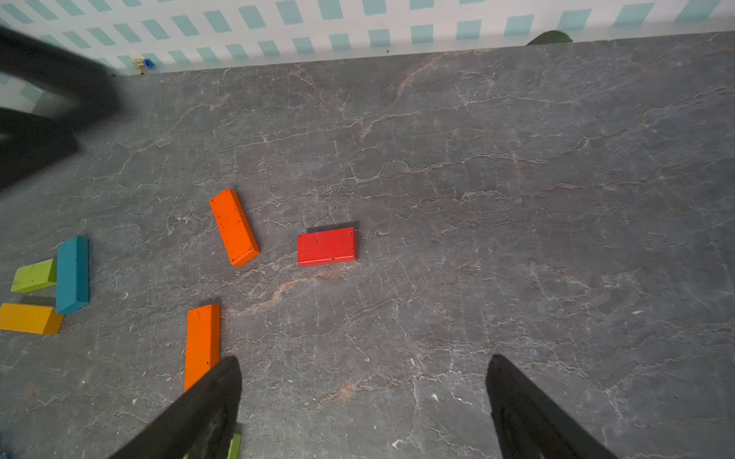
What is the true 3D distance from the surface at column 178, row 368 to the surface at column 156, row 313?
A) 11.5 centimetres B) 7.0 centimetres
B
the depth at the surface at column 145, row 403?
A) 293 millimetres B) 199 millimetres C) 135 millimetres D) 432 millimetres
A
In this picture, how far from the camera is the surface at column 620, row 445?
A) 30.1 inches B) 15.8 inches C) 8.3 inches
C
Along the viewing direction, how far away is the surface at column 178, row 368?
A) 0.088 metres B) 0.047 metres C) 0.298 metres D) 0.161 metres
C
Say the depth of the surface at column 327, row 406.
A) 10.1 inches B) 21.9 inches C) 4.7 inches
A
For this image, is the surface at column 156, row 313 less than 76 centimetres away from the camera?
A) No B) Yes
B
